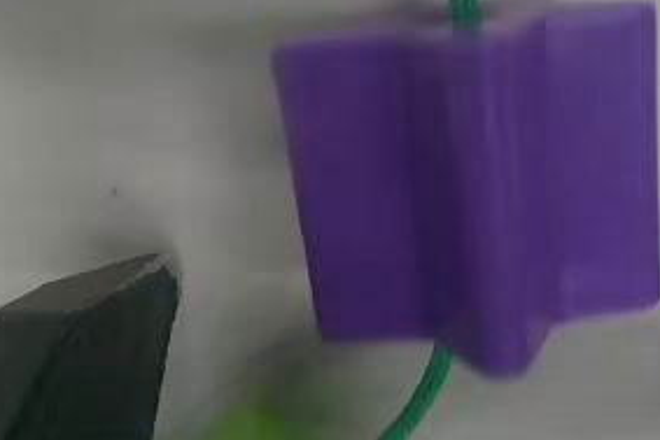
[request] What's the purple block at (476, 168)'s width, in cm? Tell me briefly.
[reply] About 3.5 centimetres.
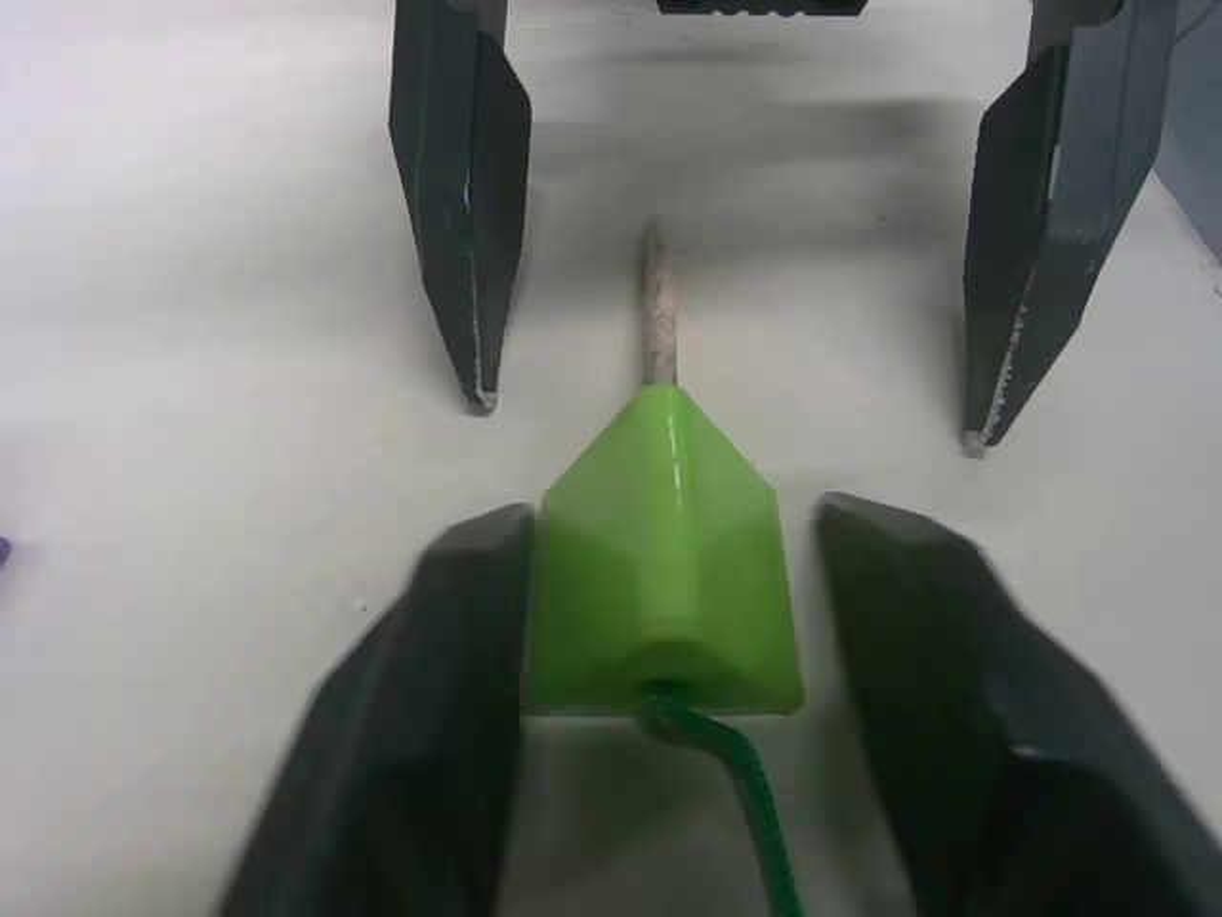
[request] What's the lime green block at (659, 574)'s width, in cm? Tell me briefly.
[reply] About 2.9 centimetres.
